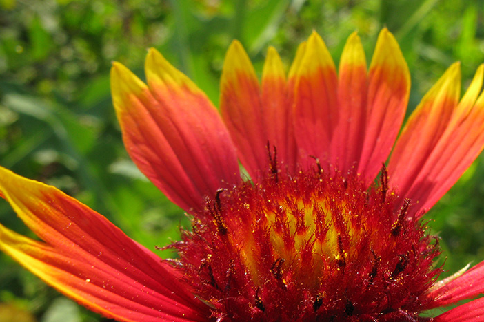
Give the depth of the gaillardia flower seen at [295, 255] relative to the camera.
about 0.074 m
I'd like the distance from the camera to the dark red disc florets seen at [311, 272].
about 0.074 m
